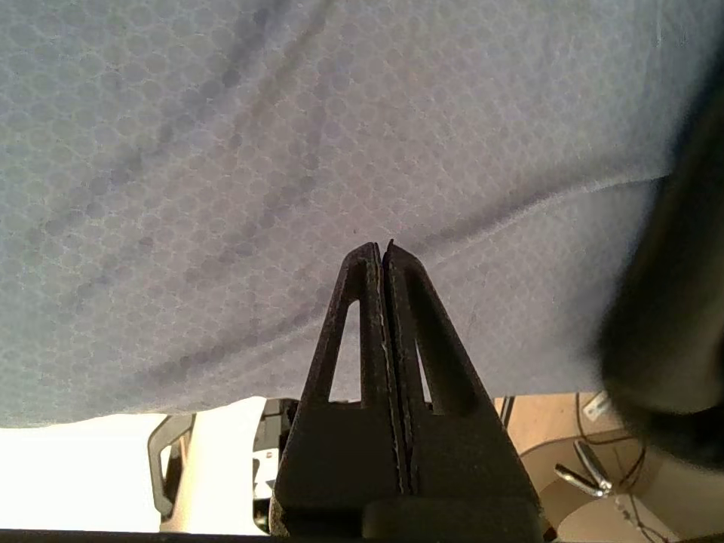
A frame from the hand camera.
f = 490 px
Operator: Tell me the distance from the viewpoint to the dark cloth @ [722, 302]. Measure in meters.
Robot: It's 0.275 m away.
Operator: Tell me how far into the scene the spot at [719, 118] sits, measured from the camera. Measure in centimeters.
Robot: 24.5 cm.
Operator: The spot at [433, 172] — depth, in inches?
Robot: Roughly 8.6 in.
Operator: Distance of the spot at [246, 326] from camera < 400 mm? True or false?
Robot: true
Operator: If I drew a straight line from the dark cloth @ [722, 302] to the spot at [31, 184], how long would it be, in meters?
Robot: Roughly 0.334 m.
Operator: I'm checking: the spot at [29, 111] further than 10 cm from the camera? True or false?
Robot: true
